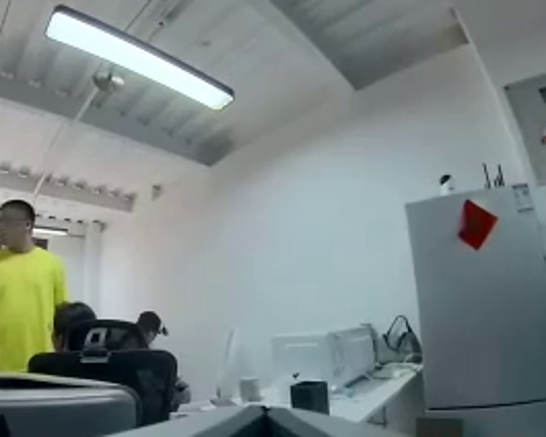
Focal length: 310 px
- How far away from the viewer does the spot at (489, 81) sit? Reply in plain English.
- That's 1.50 metres.
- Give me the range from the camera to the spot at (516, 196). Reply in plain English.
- The depth is 1.04 metres.
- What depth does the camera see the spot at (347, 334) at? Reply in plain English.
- It's 1.27 metres away.
